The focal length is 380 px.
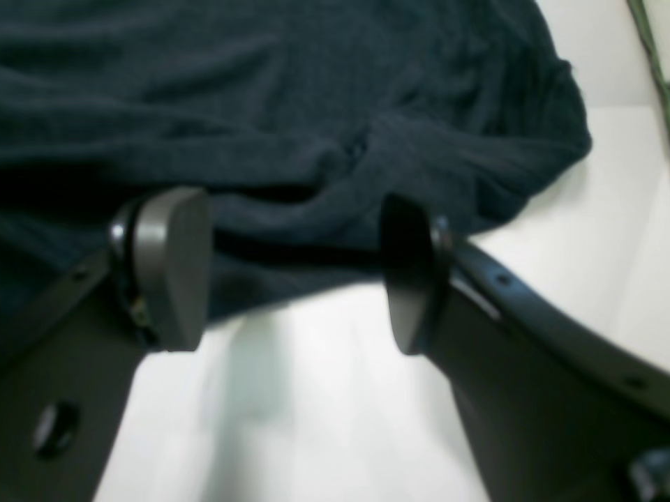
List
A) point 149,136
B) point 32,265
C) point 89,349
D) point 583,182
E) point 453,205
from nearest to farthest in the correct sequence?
point 89,349 → point 32,265 → point 149,136 → point 453,205 → point 583,182

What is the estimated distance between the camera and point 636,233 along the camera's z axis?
24.5cm

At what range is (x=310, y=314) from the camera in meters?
0.150

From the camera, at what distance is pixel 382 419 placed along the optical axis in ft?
0.491

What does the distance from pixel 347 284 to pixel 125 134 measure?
0.106 meters

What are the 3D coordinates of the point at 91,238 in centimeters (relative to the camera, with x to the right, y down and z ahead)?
(-8.6, -0.4, 12.6)

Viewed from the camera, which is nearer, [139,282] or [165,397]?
[139,282]

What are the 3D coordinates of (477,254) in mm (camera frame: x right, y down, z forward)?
(30, 1, 85)

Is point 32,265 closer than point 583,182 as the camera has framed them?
Yes

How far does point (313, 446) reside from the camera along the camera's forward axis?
0.137 m

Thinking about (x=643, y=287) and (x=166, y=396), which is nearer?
(x=166, y=396)

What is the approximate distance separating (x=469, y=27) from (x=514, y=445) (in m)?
0.242

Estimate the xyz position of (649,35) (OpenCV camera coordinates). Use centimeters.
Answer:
(23.4, -16.2, 31.3)

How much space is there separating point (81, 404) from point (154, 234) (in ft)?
0.111

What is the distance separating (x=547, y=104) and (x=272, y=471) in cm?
24.8

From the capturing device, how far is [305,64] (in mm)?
184

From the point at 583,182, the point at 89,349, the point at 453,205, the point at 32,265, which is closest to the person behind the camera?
the point at 89,349

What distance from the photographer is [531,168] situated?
21.0 centimetres

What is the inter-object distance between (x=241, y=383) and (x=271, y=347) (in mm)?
17

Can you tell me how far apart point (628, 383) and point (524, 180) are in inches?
6.69

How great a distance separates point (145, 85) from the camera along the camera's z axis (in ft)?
0.485

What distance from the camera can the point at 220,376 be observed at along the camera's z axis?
13.1cm

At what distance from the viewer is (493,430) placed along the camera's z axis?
0.244ft
